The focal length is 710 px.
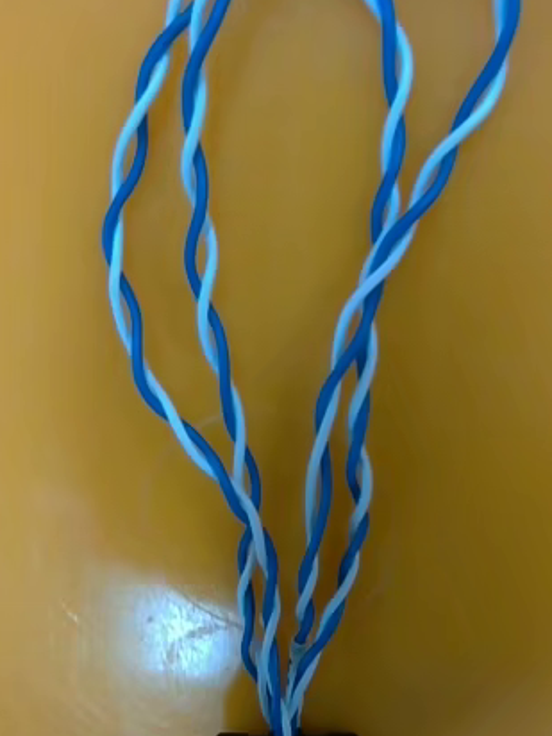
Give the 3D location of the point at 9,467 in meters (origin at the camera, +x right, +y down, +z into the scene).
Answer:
(-0.034, 0.013, 0.089)

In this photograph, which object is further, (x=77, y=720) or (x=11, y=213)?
(x=77, y=720)

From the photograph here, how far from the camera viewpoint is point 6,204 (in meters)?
0.08

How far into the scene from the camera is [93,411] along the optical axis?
0.08 meters

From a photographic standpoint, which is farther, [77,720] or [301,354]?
[77,720]

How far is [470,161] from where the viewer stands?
6.8cm

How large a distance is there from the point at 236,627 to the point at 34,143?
0.06 metres

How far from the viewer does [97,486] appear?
0.288ft

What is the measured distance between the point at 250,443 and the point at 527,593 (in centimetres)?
3.8

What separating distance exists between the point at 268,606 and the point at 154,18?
0.07m

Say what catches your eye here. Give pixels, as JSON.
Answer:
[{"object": "blue-white cable", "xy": [279, 692]}]

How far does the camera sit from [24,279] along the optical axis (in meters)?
0.08

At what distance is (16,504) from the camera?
0.09 metres

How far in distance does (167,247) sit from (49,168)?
0.049 ft

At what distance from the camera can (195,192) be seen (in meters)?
0.07

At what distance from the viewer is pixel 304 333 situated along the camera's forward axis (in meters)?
0.08

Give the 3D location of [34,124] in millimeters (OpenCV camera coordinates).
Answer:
(-25, -25, 75)
